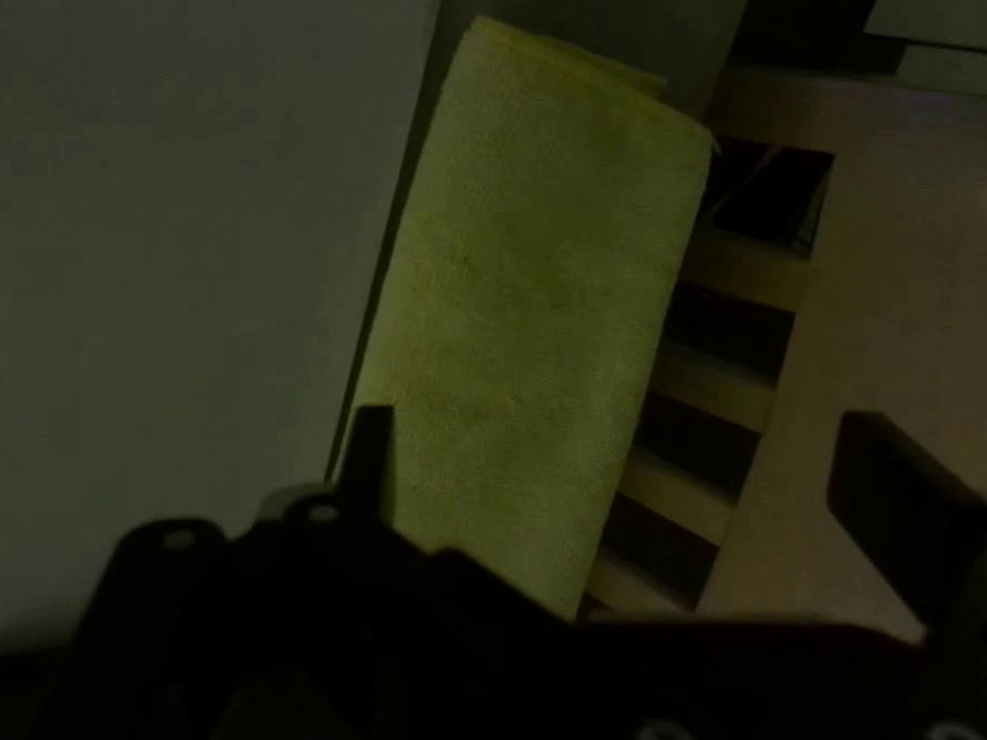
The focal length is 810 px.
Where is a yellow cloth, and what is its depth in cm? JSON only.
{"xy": [564, 164], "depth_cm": 23.5}
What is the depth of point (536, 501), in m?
0.266
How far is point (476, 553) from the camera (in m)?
0.266
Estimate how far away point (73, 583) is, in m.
0.233
